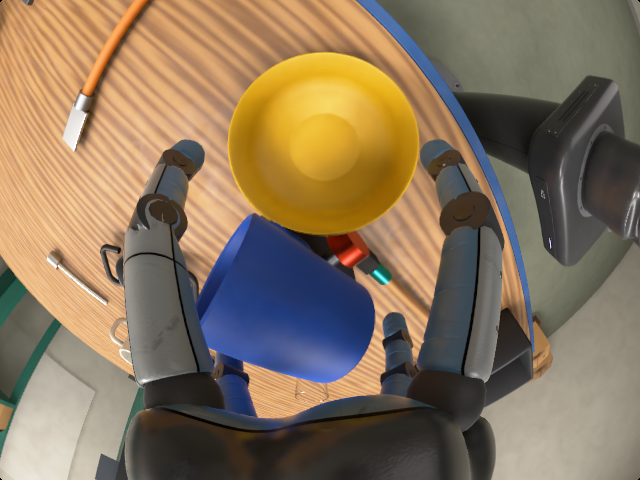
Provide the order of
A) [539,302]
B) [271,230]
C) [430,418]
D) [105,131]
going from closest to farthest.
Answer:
[430,418] < [271,230] < [105,131] < [539,302]

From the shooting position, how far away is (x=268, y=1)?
14.1 cm

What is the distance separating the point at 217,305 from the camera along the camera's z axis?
0.276 feet

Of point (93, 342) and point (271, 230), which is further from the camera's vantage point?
point (93, 342)

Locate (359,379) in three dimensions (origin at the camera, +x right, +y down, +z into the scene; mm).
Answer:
(92, 327, 492)

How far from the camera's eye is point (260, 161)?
20.5cm

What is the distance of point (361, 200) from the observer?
8.06 inches

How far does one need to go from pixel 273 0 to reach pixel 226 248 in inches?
9.06

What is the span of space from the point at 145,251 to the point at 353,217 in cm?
16.1

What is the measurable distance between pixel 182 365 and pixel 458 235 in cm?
7.3

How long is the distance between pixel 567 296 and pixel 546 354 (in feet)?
2.797

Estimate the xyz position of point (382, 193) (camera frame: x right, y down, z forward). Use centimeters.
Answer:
(5.2, -3.8, 19.1)

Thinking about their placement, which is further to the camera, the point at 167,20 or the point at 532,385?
the point at 532,385

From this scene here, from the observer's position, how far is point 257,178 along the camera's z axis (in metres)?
0.200

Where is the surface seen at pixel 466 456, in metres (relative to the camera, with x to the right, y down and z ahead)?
(0.023, 0.034, 0.022)

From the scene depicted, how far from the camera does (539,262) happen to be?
1.420m

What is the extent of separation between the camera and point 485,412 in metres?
2.421

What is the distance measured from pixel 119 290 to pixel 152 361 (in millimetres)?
451

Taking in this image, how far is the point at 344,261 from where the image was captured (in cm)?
19.1

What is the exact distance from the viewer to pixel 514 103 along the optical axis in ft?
1.038

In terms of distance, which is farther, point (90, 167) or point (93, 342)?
point (93, 342)

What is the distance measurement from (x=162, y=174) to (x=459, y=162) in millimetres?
109

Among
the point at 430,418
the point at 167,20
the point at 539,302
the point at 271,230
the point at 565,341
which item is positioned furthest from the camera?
the point at 565,341
